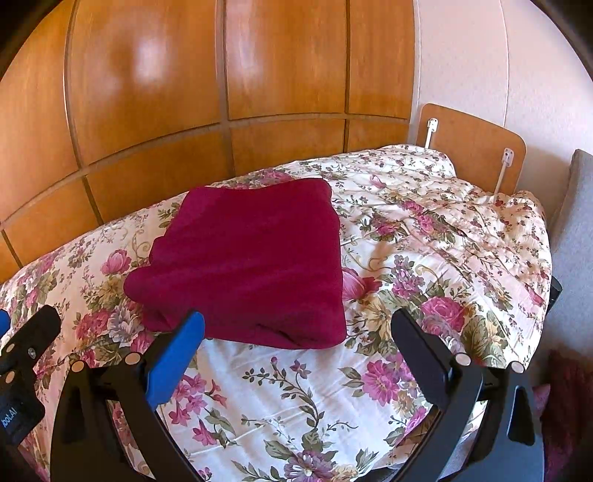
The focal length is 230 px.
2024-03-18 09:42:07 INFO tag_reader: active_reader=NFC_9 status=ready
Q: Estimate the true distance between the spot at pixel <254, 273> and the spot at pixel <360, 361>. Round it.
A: 13 centimeters
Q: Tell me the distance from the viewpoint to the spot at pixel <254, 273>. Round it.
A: 20 centimeters
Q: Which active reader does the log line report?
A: The log line reports NFC_9 as the active reader.
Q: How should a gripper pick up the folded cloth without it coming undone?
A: Slide under it or pinch through all the layers, then lift slowly while keeping it level.
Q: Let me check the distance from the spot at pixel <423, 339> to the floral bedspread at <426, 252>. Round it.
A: 28 centimeters
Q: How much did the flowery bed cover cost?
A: Can't tell from the photo.
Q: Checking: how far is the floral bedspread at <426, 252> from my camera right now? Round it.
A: 31 centimeters
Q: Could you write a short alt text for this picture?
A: A folded dark red cloth lies on a floral-covered bed, with black robot grippers reaching in from below.
